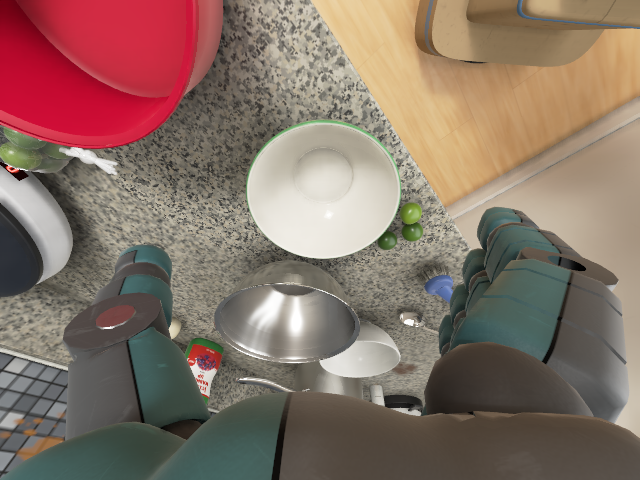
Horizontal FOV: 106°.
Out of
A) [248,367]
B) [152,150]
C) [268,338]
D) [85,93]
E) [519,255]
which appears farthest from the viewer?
[248,367]

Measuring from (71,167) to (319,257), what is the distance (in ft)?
1.03

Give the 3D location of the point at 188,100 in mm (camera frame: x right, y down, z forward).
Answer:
(-131, -139, 242)

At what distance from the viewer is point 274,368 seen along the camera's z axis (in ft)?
2.08

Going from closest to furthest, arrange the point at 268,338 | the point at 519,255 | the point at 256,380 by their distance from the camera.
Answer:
the point at 519,255 < the point at 268,338 < the point at 256,380

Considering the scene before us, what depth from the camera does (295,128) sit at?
0.19 metres

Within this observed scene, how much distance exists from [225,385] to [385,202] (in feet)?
1.91

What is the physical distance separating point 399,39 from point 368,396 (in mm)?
1221

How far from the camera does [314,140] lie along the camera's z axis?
247mm

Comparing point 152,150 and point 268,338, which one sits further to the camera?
point 268,338

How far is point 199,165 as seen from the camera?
0.28 m

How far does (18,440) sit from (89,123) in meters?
0.47

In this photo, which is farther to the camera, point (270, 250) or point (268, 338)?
point (268, 338)

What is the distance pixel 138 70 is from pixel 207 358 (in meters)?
0.51

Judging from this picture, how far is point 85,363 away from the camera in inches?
3.20

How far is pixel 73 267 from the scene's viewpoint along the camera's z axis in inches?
15.65

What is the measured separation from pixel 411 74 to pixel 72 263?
115.0 centimetres

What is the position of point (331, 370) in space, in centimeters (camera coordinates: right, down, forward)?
(2.3, 26.2, 48.7)

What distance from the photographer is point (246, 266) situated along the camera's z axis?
39.2 centimetres

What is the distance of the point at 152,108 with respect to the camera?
0.21 meters

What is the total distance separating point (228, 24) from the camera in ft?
0.67

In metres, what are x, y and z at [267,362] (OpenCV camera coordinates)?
(-0.132, 0.309, 0.613)

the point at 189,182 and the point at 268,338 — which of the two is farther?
the point at 268,338
